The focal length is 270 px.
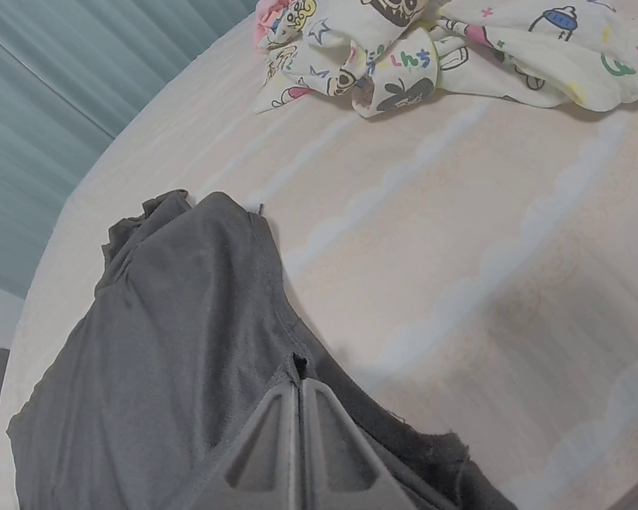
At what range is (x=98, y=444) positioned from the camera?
6.12 inches

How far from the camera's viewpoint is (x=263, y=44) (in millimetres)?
263

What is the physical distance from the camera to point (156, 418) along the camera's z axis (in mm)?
147

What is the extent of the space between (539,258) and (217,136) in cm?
34.3

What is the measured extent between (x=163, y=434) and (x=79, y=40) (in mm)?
1644

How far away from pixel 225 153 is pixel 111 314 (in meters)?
0.208

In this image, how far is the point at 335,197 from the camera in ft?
0.574

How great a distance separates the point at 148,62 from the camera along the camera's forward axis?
3.325 ft

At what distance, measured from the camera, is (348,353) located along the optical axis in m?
0.126

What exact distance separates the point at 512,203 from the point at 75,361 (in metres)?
0.403

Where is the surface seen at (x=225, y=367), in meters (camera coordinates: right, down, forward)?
(-0.051, 0.063, 0.140)

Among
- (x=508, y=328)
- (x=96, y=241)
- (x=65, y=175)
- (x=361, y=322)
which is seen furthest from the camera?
(x=65, y=175)

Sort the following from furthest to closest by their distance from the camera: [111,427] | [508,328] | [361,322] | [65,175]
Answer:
[65,175] → [111,427] → [361,322] → [508,328]

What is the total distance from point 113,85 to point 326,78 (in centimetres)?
149.4

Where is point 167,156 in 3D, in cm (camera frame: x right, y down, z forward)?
(-23.6, -15.5, 37.6)

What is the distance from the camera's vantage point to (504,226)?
0.117 metres

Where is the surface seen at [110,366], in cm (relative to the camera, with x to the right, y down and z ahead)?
(-18.1, 10.2, 19.1)

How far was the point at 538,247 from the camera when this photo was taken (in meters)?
0.105

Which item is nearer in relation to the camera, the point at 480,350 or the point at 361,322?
the point at 480,350

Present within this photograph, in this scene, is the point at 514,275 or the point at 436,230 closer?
the point at 514,275

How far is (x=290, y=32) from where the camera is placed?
222 millimetres

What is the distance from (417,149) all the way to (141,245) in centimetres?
23.6

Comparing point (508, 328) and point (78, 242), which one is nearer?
point (508, 328)
